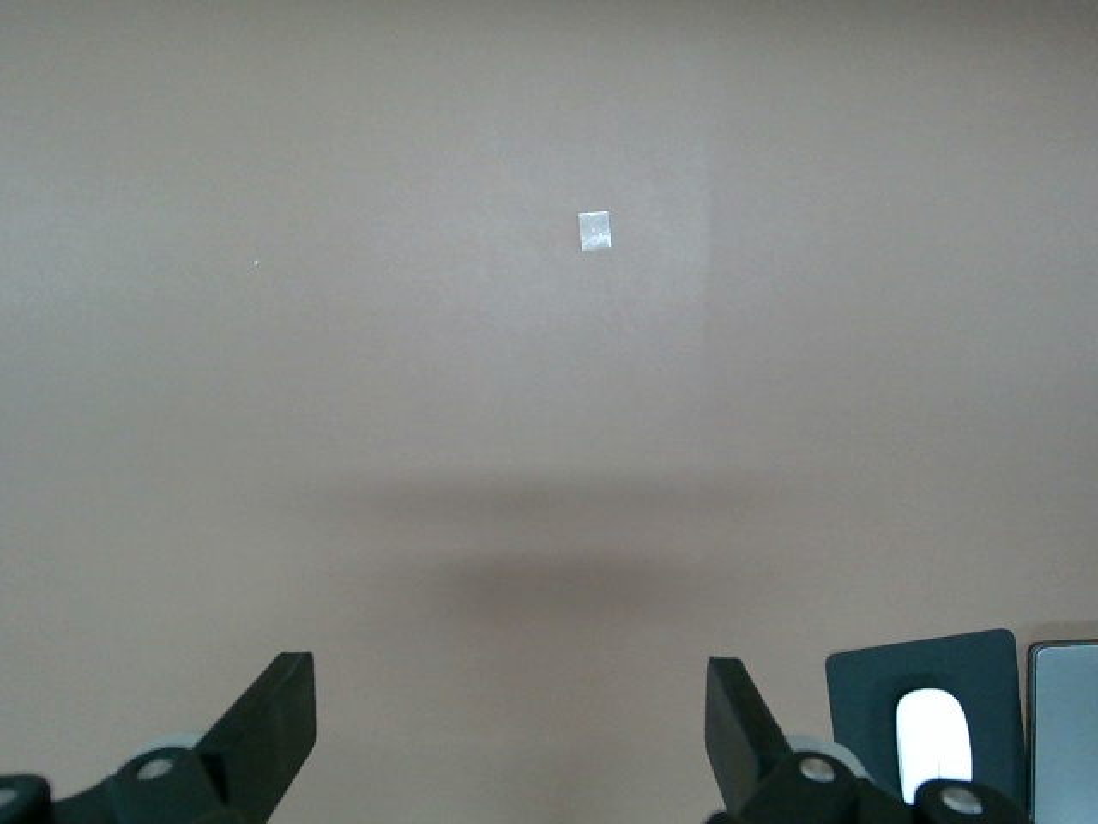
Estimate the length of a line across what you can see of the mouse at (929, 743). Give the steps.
Real size ≈ 6.0 cm
Endpoints: (897, 747), (969, 739)
Size in pixels = sqrt((969 - 897)^2 + (747 - 739)^2) = 72 px
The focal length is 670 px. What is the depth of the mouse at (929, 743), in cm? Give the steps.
Depth = focal length * real size / size in pixels = 670 * 6.0 / 72 = 55.8 cm
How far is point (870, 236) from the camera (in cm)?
53.2
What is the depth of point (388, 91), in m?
0.528
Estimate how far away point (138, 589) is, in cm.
58.2
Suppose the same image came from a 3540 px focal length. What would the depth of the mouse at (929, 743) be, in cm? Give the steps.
Depth = focal length * real size / size in pixels = 3540 * 6.0 / 72 = 295.0 cm
